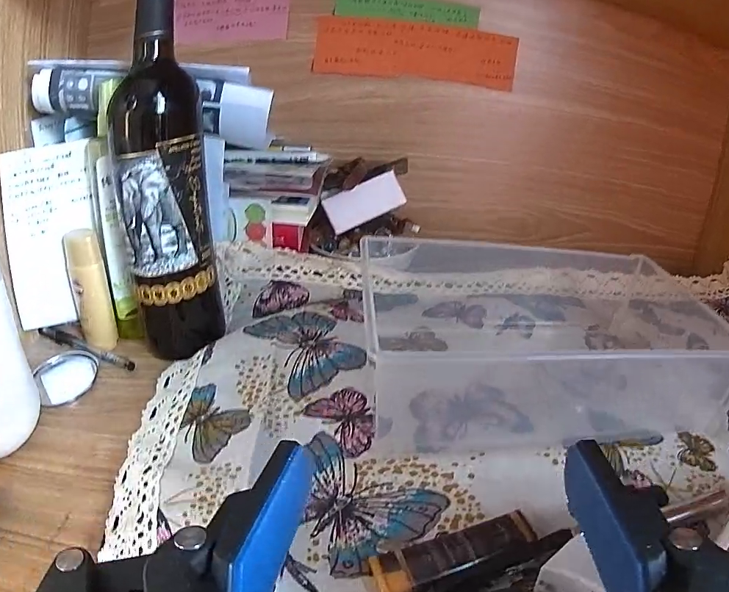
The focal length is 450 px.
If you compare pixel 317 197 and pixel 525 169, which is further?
pixel 525 169

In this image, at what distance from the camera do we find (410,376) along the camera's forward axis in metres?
0.21

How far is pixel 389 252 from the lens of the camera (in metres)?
0.35

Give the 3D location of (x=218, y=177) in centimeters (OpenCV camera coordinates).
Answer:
(-11.4, -9.1, 32.9)

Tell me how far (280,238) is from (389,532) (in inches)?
10.07

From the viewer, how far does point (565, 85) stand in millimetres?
420

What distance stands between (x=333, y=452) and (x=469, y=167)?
1.119 feet

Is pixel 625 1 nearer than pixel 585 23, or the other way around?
pixel 625 1

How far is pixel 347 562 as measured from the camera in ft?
0.59

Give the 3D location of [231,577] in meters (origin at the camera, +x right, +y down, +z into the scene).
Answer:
(-0.026, 0.049, 0.067)

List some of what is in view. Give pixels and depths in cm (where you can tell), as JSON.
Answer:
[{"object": "small mirror", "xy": [68, 377]}, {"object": "butterfly cloth", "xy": [291, 387], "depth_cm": 29.5}, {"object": "brown-black tube", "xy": [460, 552], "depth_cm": 17.2}, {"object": "clear plastic box", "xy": [555, 336]}, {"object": "dark wine bottle", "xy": [167, 172], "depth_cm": 26.8}]

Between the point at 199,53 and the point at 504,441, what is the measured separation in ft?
1.46

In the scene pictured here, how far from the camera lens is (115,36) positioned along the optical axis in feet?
1.22

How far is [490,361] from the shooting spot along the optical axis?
0.20 meters

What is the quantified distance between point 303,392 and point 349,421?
4.2cm

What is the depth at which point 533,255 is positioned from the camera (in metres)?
0.35

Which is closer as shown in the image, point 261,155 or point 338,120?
point 261,155

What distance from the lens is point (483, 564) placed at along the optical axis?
0.17 metres
